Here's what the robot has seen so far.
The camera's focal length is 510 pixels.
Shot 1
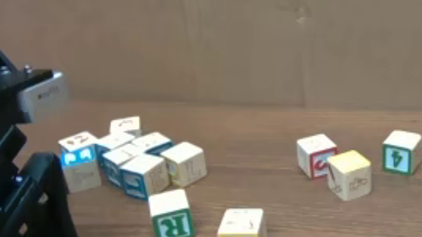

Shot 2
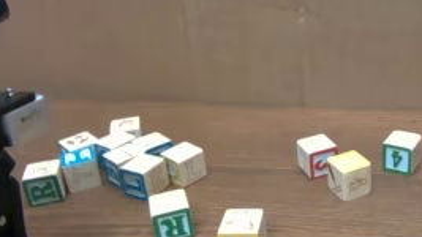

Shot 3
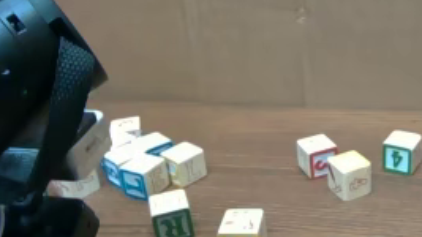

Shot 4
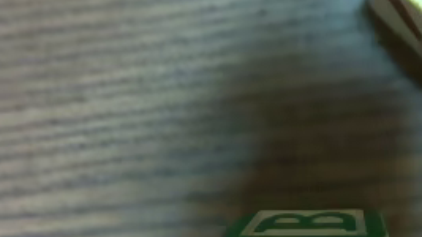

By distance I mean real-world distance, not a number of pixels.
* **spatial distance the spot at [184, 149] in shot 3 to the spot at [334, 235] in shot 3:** 17.8 cm
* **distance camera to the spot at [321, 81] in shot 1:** 62.0 cm
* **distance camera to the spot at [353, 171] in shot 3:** 42.6 cm
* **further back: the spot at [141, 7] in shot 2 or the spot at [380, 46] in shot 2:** The spot at [141, 7] in shot 2
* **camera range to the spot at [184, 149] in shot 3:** 51.1 cm
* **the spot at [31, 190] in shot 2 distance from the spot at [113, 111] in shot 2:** 22.4 cm
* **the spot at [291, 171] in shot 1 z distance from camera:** 49.8 cm
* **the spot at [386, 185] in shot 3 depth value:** 44.9 cm
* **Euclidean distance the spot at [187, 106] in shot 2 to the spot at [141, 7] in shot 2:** 13.7 cm
